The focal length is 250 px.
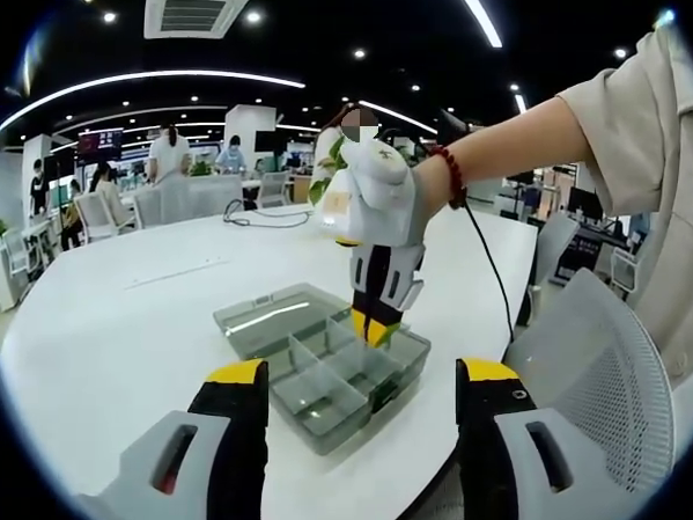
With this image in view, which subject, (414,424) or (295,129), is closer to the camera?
(414,424)

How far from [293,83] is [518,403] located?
5.18 metres

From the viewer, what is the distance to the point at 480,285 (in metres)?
0.48

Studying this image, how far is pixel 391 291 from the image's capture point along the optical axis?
21.8cm

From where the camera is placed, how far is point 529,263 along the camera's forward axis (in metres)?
0.63

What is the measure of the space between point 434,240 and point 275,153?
3.79m

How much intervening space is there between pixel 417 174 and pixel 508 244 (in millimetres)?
859

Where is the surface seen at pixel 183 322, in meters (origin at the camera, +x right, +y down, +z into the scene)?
(-0.256, 0.098, 0.311)

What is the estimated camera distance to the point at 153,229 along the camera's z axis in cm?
79.6

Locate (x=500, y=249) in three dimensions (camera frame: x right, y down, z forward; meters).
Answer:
(0.549, -0.035, 0.749)

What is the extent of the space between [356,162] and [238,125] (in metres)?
6.07

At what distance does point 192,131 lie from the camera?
4826 mm

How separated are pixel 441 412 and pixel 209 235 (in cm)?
81.2

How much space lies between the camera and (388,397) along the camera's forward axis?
0.662 ft

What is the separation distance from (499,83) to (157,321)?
17.158ft

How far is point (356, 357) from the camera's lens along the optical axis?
25.8 centimetres

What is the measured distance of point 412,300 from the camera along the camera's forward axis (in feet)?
0.71

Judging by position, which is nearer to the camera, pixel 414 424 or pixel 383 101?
pixel 414 424

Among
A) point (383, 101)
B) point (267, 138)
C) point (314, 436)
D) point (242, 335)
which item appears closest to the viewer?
point (314, 436)

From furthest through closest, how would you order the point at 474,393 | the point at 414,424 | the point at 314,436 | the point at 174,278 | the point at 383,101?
the point at 383,101 → the point at 174,278 → the point at 414,424 → the point at 314,436 → the point at 474,393

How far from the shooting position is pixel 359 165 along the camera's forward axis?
145 mm

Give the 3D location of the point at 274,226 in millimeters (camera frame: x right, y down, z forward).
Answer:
(-265, -123, 869)

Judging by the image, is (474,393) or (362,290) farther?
(362,290)
